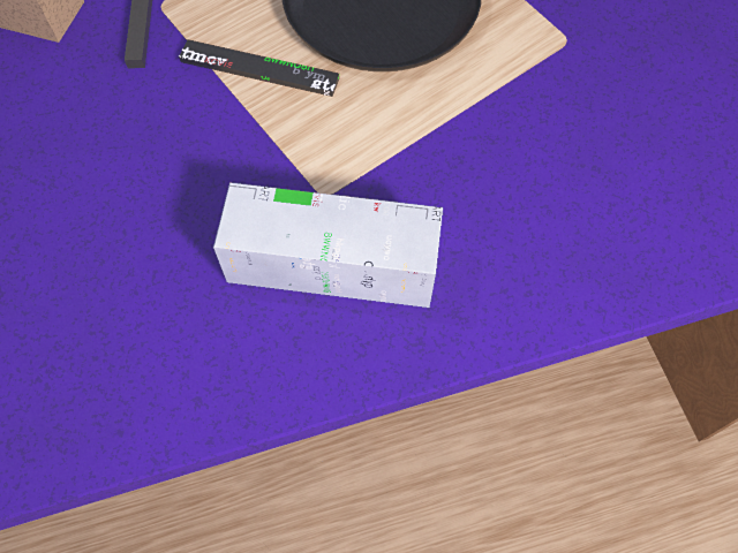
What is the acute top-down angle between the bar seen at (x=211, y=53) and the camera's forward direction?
around 75 deg

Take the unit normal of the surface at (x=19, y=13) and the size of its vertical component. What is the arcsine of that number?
around 0 deg

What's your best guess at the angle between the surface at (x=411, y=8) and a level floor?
around 0 deg

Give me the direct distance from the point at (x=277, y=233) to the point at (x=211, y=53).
around 9.5 inches

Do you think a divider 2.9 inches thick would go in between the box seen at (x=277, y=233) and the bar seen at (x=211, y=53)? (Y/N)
Y

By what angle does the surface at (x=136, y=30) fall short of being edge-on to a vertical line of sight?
around 90 deg

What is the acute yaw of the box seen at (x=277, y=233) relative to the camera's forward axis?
around 83 deg

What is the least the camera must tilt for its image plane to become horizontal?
around 26 deg

